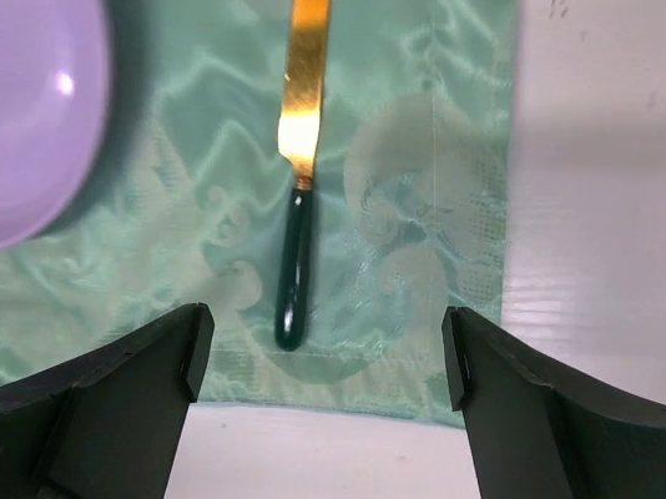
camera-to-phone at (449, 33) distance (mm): not in view
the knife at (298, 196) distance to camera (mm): 214
